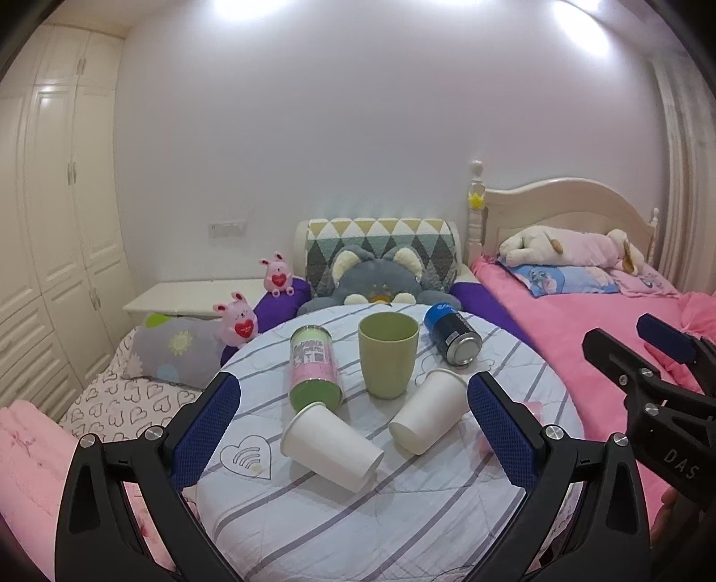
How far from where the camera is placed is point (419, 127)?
43.20 inches

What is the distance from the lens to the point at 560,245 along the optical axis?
1.01 metres

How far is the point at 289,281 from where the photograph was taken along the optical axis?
105.7 cm

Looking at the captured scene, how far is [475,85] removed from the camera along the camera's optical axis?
964 millimetres

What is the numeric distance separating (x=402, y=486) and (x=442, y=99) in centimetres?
142.6

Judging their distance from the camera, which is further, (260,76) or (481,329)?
(260,76)

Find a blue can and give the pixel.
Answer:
(452,338)

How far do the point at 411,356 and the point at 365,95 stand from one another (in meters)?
1.23

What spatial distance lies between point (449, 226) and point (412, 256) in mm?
300

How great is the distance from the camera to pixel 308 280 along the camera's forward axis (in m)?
1.21

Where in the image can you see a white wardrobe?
(54, 224)

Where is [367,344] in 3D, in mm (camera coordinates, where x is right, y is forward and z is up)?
(18, 328, -61)

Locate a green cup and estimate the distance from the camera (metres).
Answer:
(387, 354), 0.321 metres

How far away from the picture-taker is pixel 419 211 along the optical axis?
1.28 m

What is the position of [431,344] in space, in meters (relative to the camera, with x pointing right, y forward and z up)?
(0.141, 0.472, -0.089)

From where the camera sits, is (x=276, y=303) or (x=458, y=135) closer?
(x=276, y=303)

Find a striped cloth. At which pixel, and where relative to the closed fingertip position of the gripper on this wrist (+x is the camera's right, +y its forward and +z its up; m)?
(358,515), offset (0.006, 0.071, -0.177)

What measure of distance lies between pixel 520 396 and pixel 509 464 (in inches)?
13.22

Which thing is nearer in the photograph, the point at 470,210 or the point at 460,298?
the point at 460,298

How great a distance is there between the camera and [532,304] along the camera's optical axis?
2.874 feet

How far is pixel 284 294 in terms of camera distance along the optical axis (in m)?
1.03
